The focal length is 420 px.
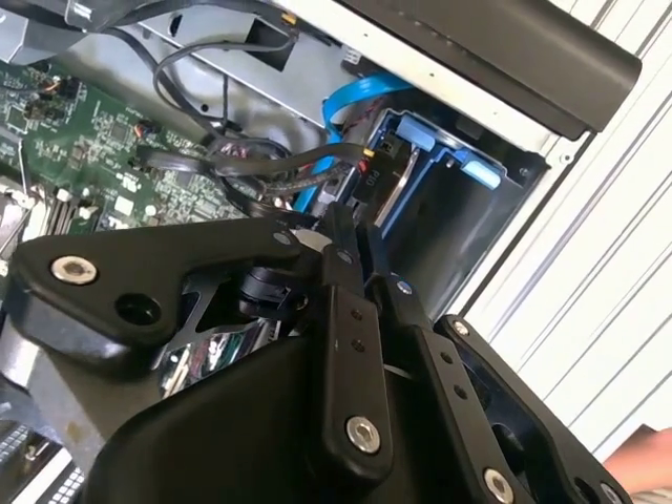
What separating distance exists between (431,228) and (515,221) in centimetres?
10.3

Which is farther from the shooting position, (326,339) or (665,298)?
(665,298)

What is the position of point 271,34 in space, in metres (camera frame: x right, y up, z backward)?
(-0.033, 0.114, -0.217)

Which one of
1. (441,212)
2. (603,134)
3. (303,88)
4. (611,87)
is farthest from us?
(603,134)

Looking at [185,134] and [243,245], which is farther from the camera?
[185,134]

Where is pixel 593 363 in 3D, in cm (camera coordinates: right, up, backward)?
(22.9, -10.0, -36.3)

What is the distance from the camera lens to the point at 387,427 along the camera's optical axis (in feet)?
0.226

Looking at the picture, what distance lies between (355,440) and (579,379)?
1.262 feet

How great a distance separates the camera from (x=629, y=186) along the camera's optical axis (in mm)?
312

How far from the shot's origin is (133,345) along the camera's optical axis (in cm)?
6.5

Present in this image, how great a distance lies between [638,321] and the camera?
1.138 feet

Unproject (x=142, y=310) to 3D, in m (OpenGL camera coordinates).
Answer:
(-0.034, -0.011, -0.073)

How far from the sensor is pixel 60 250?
72 mm

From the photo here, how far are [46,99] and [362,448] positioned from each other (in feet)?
1.213

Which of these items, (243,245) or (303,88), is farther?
(303,88)

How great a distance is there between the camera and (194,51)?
0.225 metres

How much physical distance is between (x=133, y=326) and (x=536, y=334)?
1.193 feet

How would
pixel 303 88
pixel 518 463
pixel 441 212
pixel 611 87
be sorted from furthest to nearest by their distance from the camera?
pixel 441 212
pixel 303 88
pixel 611 87
pixel 518 463

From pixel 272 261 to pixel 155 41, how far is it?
27.5 cm

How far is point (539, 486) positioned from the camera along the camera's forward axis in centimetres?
8.3

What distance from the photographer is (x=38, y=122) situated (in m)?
0.324

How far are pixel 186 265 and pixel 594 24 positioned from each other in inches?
12.82

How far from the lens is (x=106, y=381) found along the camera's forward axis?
0.066 m
